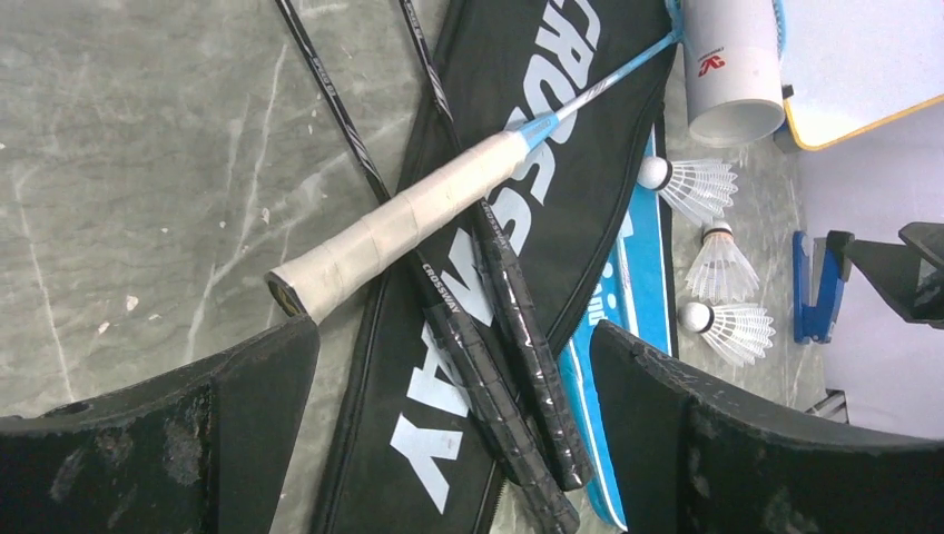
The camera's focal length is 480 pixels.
### For a loop over y counting up from 0 in top-left-origin pixel coordinates, which is reached first, the white cardboard tube near [729, 49] or the shuttlecock near [733, 325]?
The white cardboard tube.

### Compared with the white cardboard tube near [729, 49], does the shuttlecock near [733, 325] have more room between it and the photo's top edge?
Yes.

